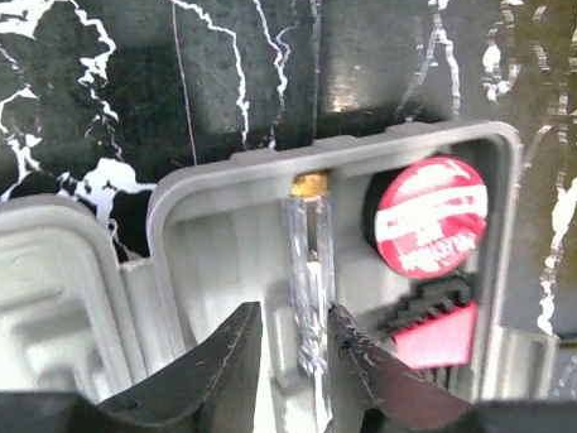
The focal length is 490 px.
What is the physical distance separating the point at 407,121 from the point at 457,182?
0.092ft

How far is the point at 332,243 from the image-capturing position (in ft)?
0.525

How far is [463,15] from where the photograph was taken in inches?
6.52

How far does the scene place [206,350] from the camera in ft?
0.332

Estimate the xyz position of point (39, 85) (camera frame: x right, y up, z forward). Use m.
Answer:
(-0.062, 0.033, 0.126)

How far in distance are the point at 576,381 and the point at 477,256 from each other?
155 millimetres

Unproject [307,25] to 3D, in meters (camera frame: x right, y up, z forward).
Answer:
(0.006, 0.055, 0.147)

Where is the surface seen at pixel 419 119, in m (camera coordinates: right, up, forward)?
(0.046, 0.034, 0.172)

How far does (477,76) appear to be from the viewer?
0.577 feet

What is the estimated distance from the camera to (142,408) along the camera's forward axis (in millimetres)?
68

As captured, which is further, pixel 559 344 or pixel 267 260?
pixel 559 344

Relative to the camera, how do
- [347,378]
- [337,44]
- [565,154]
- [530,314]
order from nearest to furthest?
1. [347,378]
2. [337,44]
3. [565,154]
4. [530,314]

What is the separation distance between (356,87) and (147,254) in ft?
0.275

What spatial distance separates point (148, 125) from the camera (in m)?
0.139

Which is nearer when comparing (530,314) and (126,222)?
(126,222)

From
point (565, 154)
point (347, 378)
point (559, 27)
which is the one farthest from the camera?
point (565, 154)

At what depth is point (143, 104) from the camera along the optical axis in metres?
0.137

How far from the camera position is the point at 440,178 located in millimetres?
157

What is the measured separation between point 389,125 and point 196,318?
0.297ft

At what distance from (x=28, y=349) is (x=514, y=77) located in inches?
7.29

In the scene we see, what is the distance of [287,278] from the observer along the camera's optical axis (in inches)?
6.41
